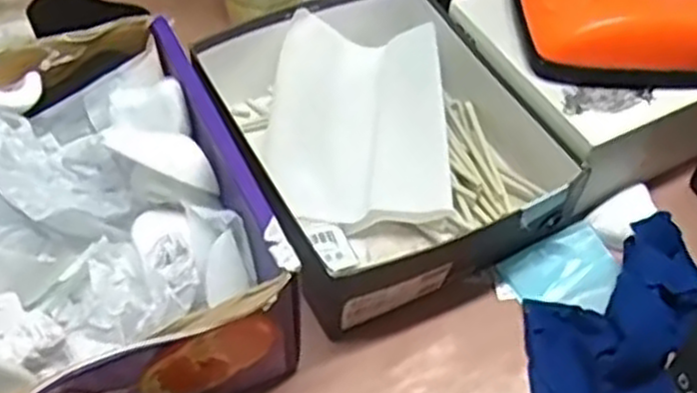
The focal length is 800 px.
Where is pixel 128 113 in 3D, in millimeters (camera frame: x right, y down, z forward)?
(-179, -67, 656)

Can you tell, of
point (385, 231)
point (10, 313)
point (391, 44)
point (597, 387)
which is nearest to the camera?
point (10, 313)

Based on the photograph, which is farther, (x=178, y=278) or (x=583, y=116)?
(x=583, y=116)

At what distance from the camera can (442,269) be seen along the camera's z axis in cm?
66.4

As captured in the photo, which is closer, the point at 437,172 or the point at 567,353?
the point at 567,353

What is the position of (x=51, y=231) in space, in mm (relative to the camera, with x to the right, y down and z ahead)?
(-236, 28, 642)

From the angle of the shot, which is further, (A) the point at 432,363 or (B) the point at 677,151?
(B) the point at 677,151

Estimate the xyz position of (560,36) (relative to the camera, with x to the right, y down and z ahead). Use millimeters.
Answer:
(188, -142, 702)

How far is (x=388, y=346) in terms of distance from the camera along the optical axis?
673mm

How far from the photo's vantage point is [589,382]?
2.104 ft

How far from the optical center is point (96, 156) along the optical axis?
659 millimetres

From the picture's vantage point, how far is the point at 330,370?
656mm

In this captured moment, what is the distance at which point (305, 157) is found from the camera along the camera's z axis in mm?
775

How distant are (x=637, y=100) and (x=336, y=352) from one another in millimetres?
347

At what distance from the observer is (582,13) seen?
27.60 inches

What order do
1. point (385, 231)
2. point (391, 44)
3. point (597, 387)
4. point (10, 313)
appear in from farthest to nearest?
point (391, 44)
point (385, 231)
point (597, 387)
point (10, 313)

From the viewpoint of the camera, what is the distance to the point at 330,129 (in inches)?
31.29

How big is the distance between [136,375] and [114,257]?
10.2 centimetres

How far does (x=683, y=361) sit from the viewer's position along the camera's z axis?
2.124ft

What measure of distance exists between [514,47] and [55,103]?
0.41 meters

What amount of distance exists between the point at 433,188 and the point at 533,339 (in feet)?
0.53

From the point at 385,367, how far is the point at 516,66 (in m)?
0.30

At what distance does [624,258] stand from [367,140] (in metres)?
0.27
